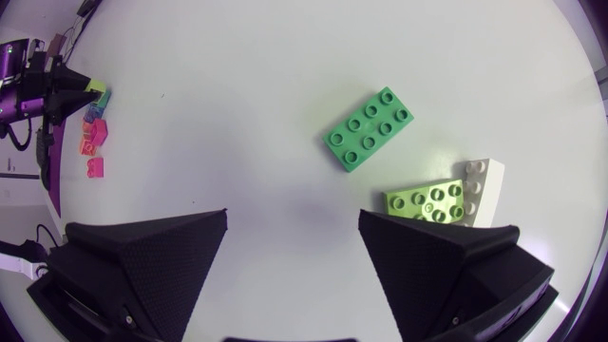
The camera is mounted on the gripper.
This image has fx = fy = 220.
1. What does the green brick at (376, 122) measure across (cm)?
3.0 cm
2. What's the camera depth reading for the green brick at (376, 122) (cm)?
14.3 cm
